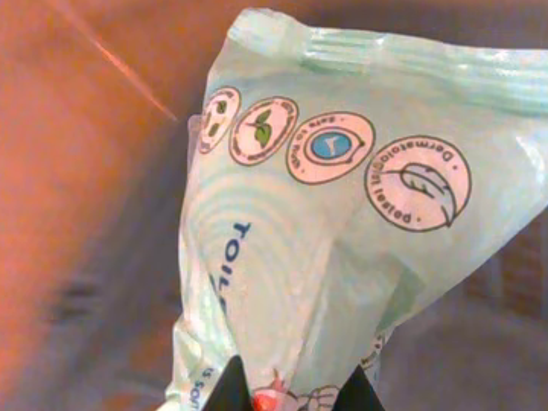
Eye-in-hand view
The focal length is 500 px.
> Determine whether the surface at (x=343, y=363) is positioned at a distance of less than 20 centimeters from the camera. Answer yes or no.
Yes
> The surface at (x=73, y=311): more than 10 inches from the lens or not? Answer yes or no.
Yes
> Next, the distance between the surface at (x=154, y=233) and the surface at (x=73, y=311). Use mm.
127 millimeters
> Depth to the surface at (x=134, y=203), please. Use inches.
24.2 inches
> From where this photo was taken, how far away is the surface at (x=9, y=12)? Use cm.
53.4 centimeters
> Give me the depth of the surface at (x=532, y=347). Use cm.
32.5 centimeters
